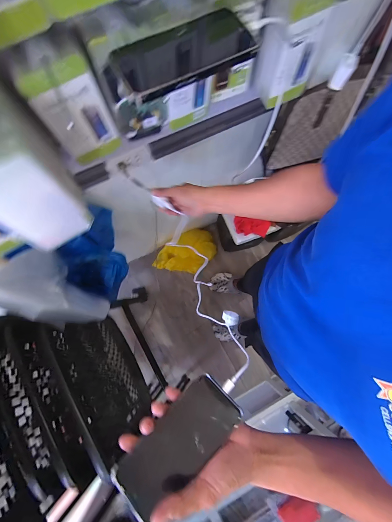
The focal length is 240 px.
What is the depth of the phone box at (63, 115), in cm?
36.6
